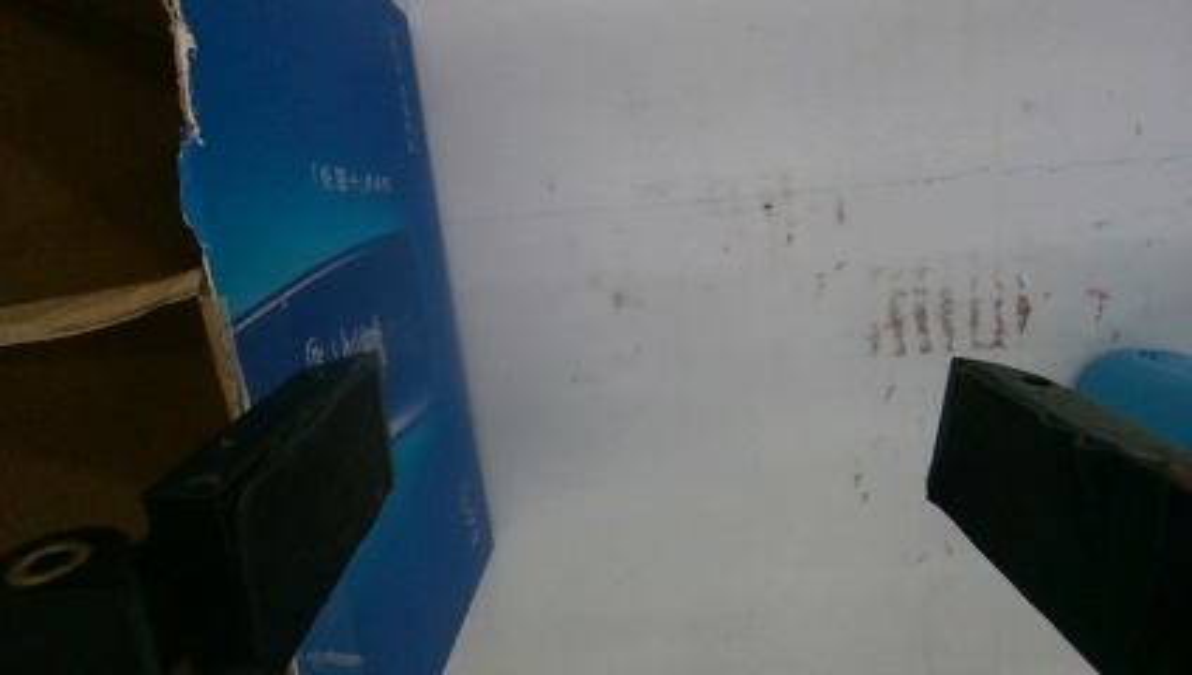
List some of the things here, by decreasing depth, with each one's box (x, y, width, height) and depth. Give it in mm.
1. blue plastic object: [1077, 349, 115, 107], 242 mm
2. blue cardboard box: [171, 0, 321, 675], 154 mm

